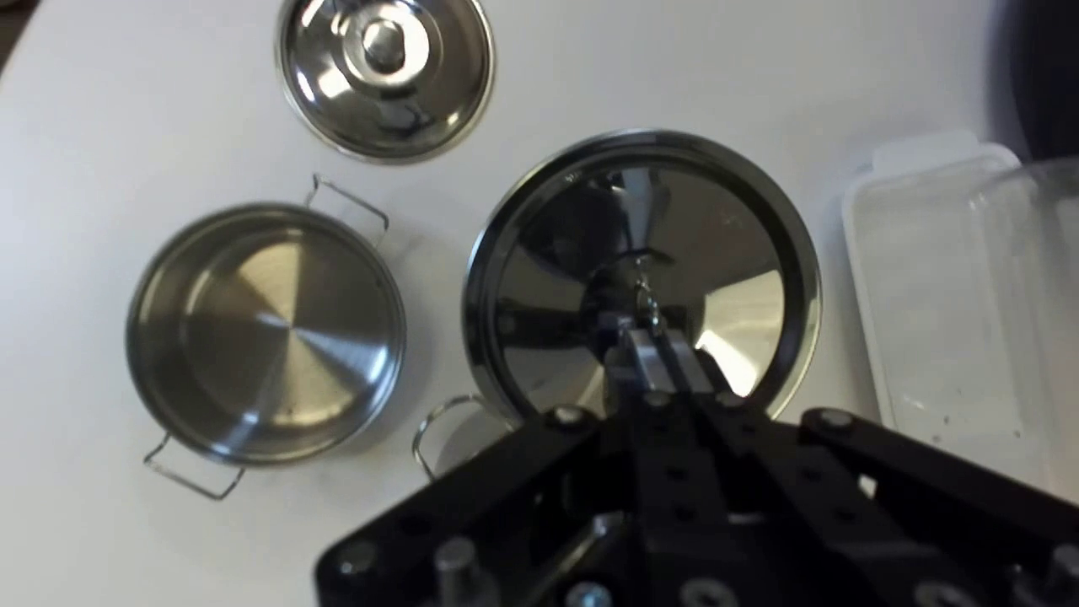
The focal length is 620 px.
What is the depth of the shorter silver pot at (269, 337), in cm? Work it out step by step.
True span ≈ 9.9 cm
Edges: (223, 210), (305, 457)
Span in pixels = √((305 - 223)² + (457 - 210)²) = 260 px
Distance from the camera = focal length · true span / span in pixels = 620 · 9.9 / 260 = 23.6 cm
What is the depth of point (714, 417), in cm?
12.5
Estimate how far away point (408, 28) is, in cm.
27.4
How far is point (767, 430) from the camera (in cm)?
11.8
